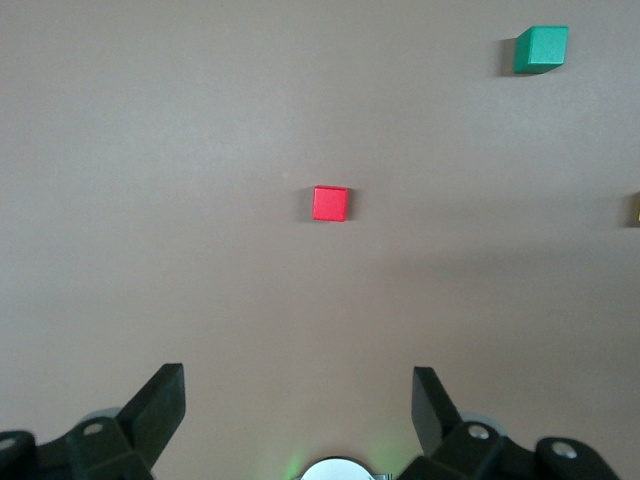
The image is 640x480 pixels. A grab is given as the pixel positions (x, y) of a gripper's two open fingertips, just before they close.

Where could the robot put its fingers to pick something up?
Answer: [[308, 200], [352, 204]]

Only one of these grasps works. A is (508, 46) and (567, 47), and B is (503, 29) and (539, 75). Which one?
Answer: A

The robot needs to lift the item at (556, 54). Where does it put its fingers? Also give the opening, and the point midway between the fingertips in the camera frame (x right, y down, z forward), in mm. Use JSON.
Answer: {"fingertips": [[529, 82], [559, 24]], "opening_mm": 84, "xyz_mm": [321, -276, 558]}

